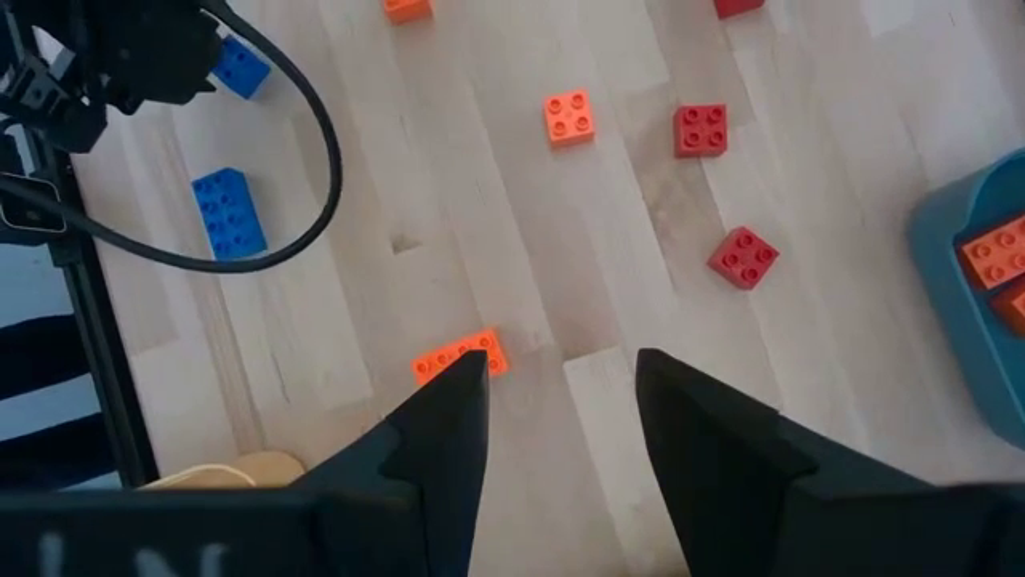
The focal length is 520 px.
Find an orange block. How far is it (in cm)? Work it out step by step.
Position in the image: (567, 106)
Edge pixels: (563, 94), (574, 143)
Size in pixels = sqrt((574 - 563)^2 + (143 - 94)^2) = 50 px
Real size ≈ 3.5 cm
Distance = focal length * real size / size in pixels = 520 * 3.5 / 50 = 36.4 cm
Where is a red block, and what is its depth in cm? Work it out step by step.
Position in the image: (742, 262)
Edge pixels: (727, 280), (759, 237)
Size in pixels = sqrt((759 - 727)^2 + (280 - 237)^2) = 54 px
Real size ≈ 3.5 cm
Distance = focal length * real size / size in pixels = 520 * 3.5 / 54 = 33.7 cm
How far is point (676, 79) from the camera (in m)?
0.375
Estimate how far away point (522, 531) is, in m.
0.381
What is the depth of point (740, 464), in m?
0.066
